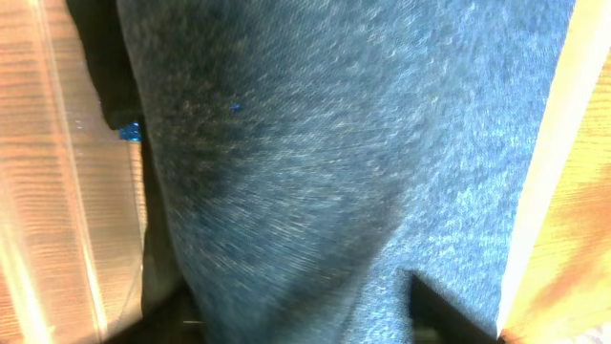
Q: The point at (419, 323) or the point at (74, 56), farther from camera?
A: The point at (74, 56).
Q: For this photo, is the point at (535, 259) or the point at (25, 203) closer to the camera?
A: The point at (25, 203).
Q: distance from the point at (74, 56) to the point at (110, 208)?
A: 109 mm.
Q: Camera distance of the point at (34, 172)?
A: 210 mm.
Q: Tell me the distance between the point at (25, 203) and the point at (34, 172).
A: 24 mm.
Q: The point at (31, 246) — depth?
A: 225 mm.
